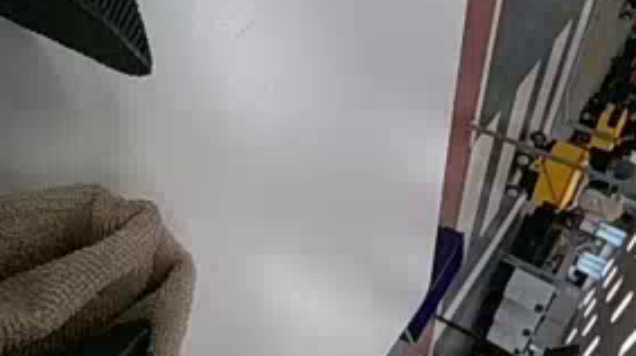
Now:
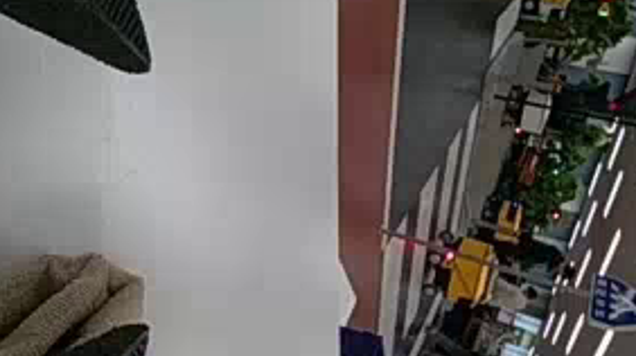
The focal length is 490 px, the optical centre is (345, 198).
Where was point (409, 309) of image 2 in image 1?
[489, 209]
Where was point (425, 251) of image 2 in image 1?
[513, 151]
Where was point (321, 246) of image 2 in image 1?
[432, 137]
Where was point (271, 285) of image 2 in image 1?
[380, 174]
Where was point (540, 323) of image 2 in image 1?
[624, 235]
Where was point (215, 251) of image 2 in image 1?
[329, 132]
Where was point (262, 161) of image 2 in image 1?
[385, 30]
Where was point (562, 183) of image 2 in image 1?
out of view
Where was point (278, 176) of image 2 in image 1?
[399, 52]
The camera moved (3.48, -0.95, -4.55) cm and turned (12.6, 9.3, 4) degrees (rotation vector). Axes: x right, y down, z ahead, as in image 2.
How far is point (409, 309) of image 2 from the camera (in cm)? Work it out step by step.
In image 1: (489, 209)
Lens distortion: small
Without the rotation = (489, 209) rotated by (-12.6, -9.3, -4) degrees = (412, 310)
Parallax in x = 412 − 409 = 3 px, too small to triangulate
Estimated depth ≈ 535.7 cm
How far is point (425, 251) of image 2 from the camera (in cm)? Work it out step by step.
In image 1: (513, 151)
Lens distortion: small
Without the rotation = (513, 151) rotated by (-12.6, -9.3, -4) degrees = (428, 251)
Parallax in x = 428 − 425 = 3 px, too small to triangulate
Estimated depth ≈ 530.4 cm
